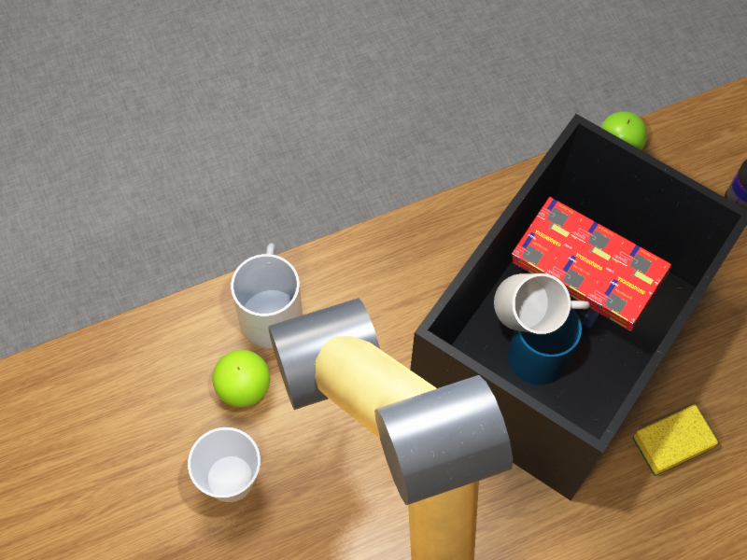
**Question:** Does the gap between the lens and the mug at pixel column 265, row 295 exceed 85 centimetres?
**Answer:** yes

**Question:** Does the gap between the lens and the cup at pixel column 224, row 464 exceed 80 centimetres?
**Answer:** yes

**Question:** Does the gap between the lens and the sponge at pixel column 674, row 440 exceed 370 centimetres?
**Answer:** no

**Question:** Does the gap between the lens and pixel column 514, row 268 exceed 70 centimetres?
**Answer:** yes

